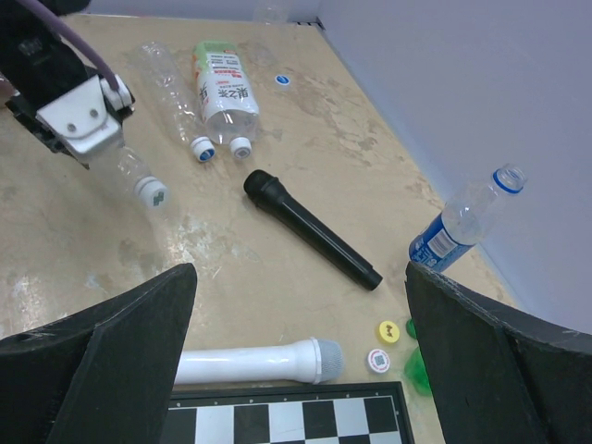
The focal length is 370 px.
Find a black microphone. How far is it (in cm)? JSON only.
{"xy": [264, 189], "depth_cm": 49.6}
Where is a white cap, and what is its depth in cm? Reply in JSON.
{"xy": [202, 147], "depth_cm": 52.3}
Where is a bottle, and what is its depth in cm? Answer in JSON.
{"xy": [472, 213], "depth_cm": 38.8}
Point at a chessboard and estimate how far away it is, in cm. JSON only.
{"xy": [352, 413], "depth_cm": 38.8}
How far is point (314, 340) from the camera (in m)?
0.399
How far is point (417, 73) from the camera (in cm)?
68.7
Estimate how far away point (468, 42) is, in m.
0.584
